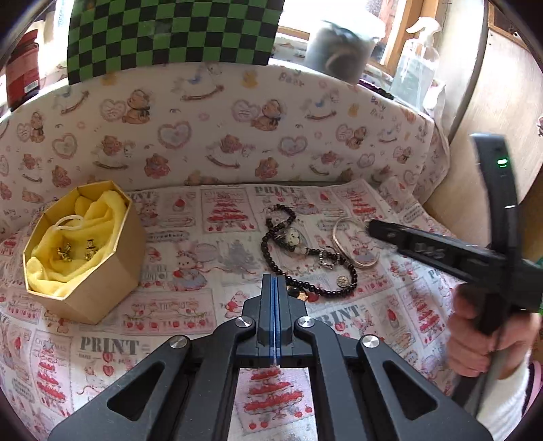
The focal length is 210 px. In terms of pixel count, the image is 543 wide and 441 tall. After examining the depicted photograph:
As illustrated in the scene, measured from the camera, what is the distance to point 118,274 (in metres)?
0.110

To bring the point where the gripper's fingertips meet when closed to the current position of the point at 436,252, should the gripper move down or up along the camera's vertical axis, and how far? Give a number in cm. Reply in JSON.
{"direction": "up", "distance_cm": 1.9}

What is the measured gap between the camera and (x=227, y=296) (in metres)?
0.151

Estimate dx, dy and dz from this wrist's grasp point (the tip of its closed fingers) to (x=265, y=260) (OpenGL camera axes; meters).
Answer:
(-0.004, 0.005, -0.052)

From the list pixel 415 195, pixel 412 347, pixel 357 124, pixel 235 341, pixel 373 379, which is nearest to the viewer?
pixel 373 379

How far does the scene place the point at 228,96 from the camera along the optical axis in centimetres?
16.7

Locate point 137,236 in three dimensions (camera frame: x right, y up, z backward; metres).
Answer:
(-0.105, -0.007, -0.142)

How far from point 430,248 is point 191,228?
0.196 m

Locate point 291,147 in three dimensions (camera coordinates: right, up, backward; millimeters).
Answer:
(25, 96, -236)

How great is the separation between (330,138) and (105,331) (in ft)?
1.007

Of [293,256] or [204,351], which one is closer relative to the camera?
[204,351]

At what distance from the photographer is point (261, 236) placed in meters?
0.199

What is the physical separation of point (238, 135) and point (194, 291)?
0.160m

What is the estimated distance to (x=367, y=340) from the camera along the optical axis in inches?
2.56

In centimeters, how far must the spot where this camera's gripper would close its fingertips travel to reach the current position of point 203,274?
6.1

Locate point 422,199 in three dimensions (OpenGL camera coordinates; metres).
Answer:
(0.352, 0.063, -0.385)

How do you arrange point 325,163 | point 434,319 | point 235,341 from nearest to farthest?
1. point 235,341
2. point 434,319
3. point 325,163

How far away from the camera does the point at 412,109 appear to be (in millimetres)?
262

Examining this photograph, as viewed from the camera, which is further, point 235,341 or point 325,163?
point 325,163

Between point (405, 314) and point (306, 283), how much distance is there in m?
0.112

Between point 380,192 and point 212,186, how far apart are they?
26.6 cm

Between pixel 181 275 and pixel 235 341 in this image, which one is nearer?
pixel 235 341

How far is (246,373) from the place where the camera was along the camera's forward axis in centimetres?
11.4

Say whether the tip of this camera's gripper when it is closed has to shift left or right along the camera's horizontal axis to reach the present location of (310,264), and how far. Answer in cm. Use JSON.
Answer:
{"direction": "right", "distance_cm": 3.7}

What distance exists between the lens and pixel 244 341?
74 mm

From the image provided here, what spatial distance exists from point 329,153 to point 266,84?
0.428 ft

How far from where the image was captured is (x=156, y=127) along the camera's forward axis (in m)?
0.167
